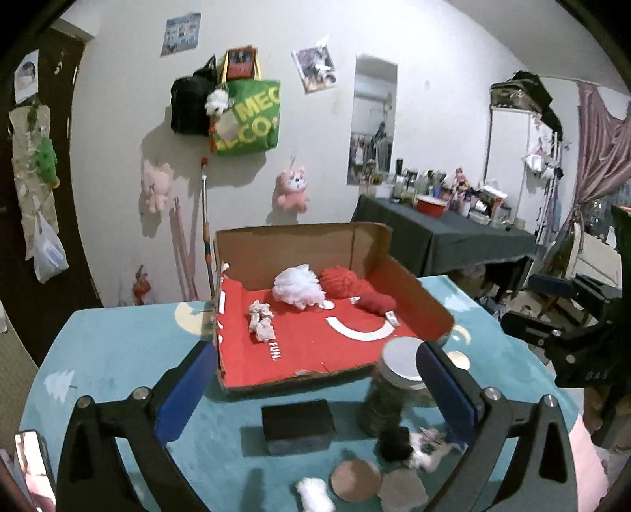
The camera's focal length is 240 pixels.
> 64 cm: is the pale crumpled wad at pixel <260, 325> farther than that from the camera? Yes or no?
No
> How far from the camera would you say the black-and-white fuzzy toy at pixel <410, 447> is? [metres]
0.201
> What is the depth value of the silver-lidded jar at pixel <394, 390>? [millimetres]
194
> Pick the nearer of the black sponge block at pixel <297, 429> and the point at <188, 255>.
black sponge block at pixel <297, 429>
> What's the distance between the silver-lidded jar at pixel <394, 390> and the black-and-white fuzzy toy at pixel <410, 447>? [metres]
0.092
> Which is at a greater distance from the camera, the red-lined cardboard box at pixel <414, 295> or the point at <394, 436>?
red-lined cardboard box at pixel <414, 295>
